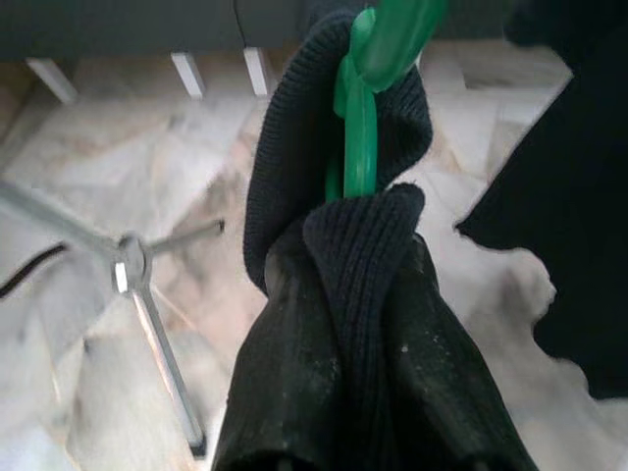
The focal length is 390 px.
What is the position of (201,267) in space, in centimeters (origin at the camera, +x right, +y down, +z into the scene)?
(-23.6, 6.1, 83.3)

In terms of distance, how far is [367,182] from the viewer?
2.95 inches

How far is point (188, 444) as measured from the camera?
0.66m

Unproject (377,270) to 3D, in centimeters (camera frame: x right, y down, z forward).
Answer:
(1.0, 0.5, 6.1)

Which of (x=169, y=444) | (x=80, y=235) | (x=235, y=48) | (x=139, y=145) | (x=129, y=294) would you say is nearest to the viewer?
(x=80, y=235)

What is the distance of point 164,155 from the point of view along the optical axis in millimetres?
979

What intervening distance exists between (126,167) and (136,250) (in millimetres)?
534

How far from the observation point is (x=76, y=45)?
85.9 cm

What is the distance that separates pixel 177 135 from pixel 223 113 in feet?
0.43

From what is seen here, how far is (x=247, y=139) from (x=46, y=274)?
1.798 ft

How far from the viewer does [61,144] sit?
103.0 cm

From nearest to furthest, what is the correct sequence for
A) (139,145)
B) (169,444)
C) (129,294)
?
(129,294), (169,444), (139,145)

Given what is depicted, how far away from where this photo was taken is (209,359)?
74.4 cm

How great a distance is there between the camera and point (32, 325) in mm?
816

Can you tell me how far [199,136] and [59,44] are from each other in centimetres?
34.9

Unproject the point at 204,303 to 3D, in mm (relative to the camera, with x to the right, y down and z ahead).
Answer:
(-219, 132, 797)

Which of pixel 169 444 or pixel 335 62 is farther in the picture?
pixel 169 444

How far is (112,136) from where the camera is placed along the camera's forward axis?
1.03 meters

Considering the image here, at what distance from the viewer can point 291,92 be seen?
0.271ft

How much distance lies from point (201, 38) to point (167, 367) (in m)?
0.66

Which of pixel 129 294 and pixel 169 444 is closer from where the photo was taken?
pixel 129 294

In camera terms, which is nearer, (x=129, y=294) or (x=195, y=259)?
(x=129, y=294)

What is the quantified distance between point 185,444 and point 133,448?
9.4cm
